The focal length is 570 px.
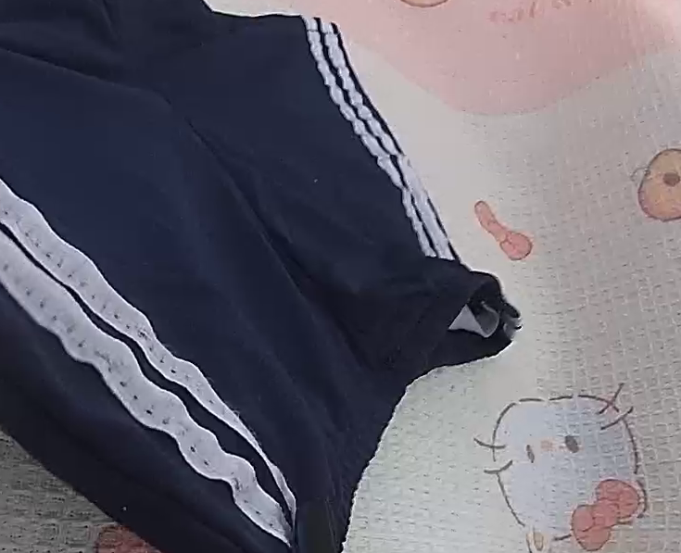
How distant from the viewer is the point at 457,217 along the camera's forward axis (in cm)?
42.2

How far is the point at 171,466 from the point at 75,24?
0.700 feet

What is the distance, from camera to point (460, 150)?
1.594ft

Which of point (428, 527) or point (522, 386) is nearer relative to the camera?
point (428, 527)

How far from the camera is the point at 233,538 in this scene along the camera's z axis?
88mm

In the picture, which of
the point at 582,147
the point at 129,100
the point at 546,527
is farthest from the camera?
the point at 582,147

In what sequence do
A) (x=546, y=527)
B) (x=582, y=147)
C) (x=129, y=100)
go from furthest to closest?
(x=582, y=147), (x=546, y=527), (x=129, y=100)

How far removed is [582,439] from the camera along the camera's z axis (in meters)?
0.32

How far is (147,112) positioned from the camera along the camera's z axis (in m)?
0.20

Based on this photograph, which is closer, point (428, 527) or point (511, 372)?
point (428, 527)

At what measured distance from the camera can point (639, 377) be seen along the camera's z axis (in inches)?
12.45

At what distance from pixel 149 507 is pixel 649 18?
21.06 inches

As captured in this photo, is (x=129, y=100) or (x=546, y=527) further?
(x=546, y=527)

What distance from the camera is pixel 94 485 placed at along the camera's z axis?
0.292 feet

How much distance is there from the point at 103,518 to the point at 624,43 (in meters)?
0.51

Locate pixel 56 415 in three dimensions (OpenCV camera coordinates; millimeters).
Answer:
(-48, 23, 86)

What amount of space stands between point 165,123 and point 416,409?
18.0 cm

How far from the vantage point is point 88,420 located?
8.7cm

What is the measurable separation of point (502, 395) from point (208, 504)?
0.28 m

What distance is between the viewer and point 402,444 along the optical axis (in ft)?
0.86

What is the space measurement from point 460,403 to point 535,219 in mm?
192

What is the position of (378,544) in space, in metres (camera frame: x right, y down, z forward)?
(0.018, 0.112, 0.223)

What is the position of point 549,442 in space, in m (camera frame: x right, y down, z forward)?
(0.133, 0.098, 0.329)
